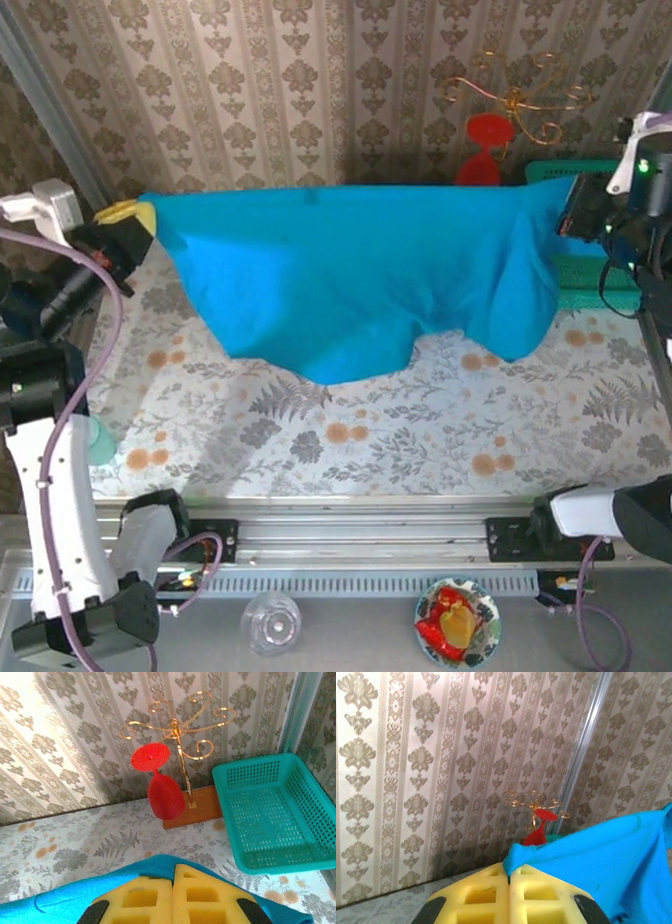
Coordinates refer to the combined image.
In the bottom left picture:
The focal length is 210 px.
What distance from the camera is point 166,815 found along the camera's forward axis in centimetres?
47.0

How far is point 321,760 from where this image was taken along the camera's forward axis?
0.514 meters

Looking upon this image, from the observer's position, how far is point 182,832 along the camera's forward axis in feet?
2.132

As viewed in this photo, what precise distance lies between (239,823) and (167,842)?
0.229 meters

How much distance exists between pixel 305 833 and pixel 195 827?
12.16 inches

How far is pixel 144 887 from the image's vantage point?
0.232 feet

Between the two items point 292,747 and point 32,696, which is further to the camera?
point 292,747

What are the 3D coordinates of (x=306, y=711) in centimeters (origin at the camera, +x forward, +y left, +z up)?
(52.4, -35.4, 22.3)

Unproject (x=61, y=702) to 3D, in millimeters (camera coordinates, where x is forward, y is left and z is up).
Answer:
(501, 266, 236)

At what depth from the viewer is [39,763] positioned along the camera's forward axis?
635 millimetres

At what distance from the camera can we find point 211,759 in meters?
0.679

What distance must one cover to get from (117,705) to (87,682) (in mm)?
82

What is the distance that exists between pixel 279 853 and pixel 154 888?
1.895 feet

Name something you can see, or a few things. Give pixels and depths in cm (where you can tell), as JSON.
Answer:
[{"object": "basket", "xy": [274, 814], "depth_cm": 62.3}, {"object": "rack", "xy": [179, 724]}, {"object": "t-shirt", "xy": [63, 902], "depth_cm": 10.2}, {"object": "red glass", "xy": [163, 793]}]

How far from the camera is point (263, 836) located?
0.586 m

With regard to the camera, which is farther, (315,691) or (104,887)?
(315,691)

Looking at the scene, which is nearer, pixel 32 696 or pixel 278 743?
pixel 32 696

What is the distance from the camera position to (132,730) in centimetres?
57.3
